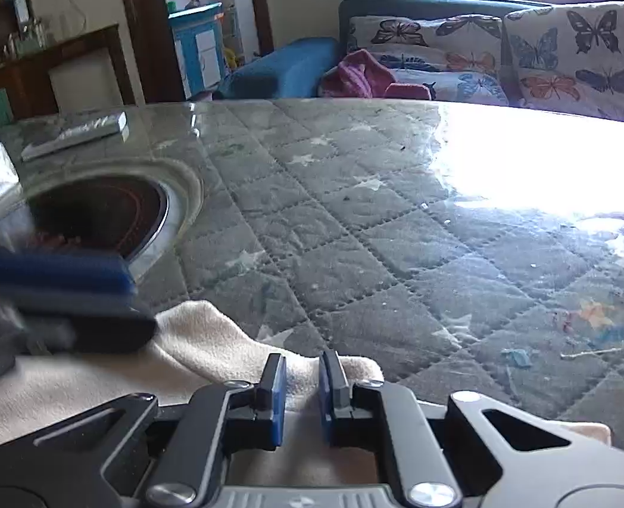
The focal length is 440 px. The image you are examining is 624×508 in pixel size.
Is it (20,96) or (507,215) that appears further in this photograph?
(20,96)

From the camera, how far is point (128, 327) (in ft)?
0.390

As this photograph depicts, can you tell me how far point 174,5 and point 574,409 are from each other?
378.6 centimetres

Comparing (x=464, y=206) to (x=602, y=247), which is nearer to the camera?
(x=602, y=247)

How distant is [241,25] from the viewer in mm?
3869

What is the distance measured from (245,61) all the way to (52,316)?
4.380m

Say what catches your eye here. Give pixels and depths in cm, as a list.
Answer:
- table (480, 215): 27.2 cm
- remote (75, 135): 50.5 cm
- cream garment (206, 346): 17.9 cm
- round dark inset burner (105, 209): 34.4 cm

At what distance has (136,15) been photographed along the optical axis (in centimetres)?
203.0

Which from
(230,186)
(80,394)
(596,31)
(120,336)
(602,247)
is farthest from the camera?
(596,31)

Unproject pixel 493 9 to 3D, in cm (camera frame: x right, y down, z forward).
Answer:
(71.4, -95.4, 143.4)

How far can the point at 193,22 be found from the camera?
2.784 meters

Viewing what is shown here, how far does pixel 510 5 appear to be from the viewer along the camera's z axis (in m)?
1.411

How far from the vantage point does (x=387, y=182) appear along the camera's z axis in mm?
320

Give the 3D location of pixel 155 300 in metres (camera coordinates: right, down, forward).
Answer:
(-0.088, 0.026, 0.236)

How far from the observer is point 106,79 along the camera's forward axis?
2243 mm

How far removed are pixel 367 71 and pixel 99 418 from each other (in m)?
1.502

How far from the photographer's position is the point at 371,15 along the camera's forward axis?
1.605 metres

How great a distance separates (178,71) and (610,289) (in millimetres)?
2679
